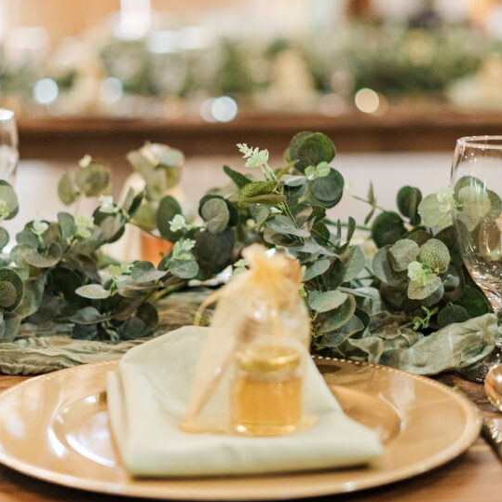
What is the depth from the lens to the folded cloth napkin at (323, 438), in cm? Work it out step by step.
Edge pixels: (115, 444), (378, 435)
Actual size parallel to the image plane: about 16.6 cm
Size in the image = sqrt((378 - 115)^2 + (444 - 435)^2) = 263 px
Focal length: about 1040 px
Distance from the camera = focal length * actual size / size in the image = 1040 * 16.6 / 263 = 65.6 cm
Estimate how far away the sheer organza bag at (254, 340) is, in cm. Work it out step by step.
Edge pixels: (259, 244), (244, 434)
Actual size parallel to the image plane: about 12.7 cm
Size in the image = sqrt((259 - 244)^2 + (434 - 244)^2) = 191 px
Distance from the camera = focal length * actual size / size in the image = 1040 * 12.7 / 191 = 69.2 cm
